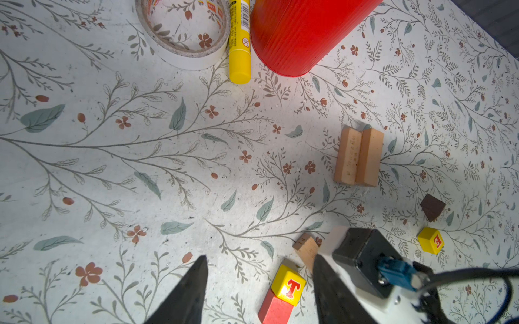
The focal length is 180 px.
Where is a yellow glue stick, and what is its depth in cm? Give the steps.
Position in the image: (236, 30)
Edge pixels: (229, 42), (250, 41)
Size in pixels = √((250 - 229)² + (42 - 41)²) = 21 px
True size ≈ 2.4 cm
Distance from the camera = focal length · true size / size in pixels = 180 · 2.4 / 21 = 20.6 cm
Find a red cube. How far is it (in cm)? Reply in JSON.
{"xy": [274, 313], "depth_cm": 20.7}
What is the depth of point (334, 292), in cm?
6.9
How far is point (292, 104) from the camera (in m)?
0.251
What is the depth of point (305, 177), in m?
0.249
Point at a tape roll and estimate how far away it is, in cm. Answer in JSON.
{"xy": [188, 28], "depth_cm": 21.0}
